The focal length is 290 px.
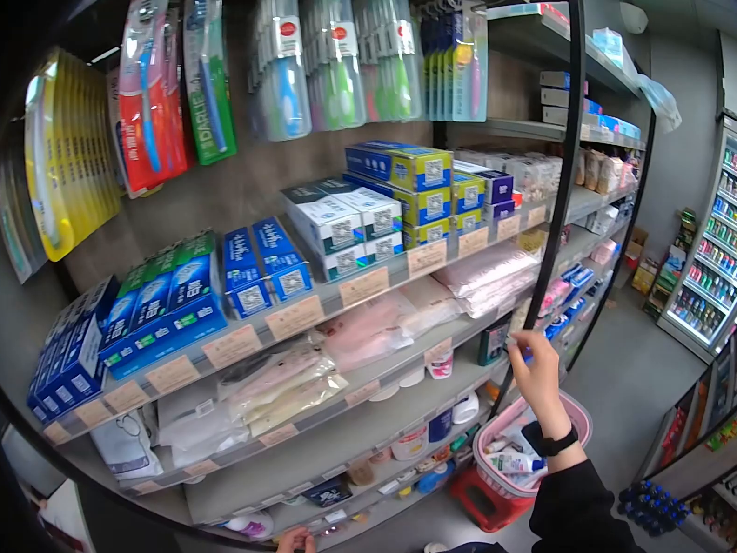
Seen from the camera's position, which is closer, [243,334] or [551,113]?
[243,334]

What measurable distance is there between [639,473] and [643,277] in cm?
200.9

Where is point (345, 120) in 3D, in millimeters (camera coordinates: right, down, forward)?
(-28, -162, 267)

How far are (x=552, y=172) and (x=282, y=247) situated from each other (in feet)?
1.815

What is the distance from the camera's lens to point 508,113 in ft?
2.269

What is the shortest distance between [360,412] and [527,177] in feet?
2.024

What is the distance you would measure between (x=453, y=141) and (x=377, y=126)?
0.188 m

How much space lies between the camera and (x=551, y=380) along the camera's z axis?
1.119ft

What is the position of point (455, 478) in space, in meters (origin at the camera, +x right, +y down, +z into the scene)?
(0.409, 1.032, 1.144)

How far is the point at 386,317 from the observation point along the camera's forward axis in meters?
0.403

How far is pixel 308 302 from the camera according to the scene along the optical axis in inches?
10.65

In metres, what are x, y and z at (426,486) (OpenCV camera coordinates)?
(0.227, 0.943, 1.015)

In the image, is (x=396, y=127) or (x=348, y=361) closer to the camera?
(x=348, y=361)

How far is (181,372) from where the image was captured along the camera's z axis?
0.219 metres

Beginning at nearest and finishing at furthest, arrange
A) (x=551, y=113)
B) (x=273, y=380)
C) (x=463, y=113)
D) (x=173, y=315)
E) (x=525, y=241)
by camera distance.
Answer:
(x=173, y=315)
(x=273, y=380)
(x=463, y=113)
(x=525, y=241)
(x=551, y=113)

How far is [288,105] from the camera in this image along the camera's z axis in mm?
218

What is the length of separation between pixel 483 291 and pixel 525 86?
28.62 inches

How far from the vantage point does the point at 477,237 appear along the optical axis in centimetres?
35.0

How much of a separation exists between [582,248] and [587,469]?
58.1 centimetres

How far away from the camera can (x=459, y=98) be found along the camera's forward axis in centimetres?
38.4

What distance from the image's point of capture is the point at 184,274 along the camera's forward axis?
0.293 meters

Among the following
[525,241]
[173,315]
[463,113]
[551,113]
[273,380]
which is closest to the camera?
[173,315]

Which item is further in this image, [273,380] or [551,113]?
[551,113]
